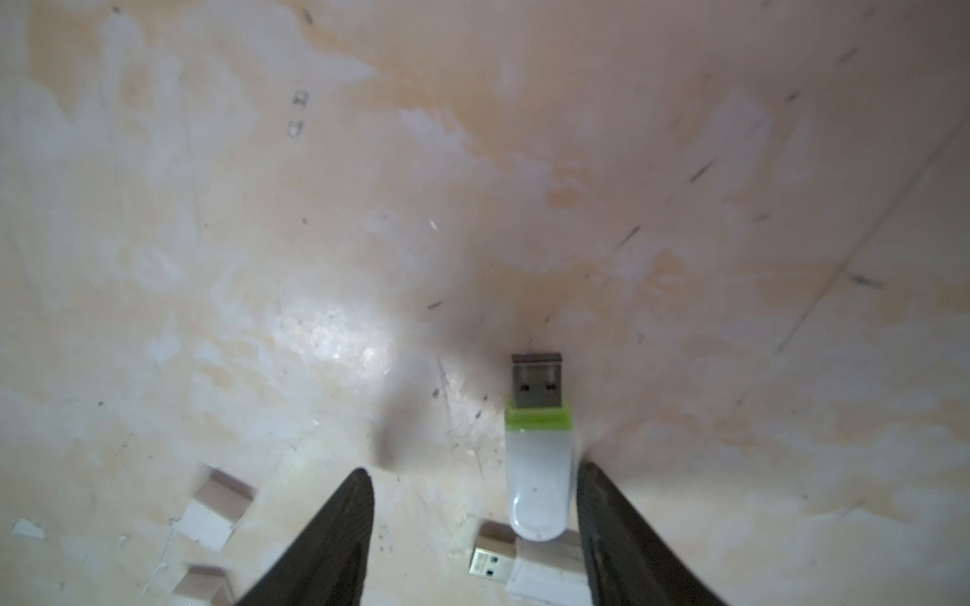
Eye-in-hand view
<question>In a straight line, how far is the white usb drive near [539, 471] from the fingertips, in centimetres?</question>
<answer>about 1.9 centimeters</answer>
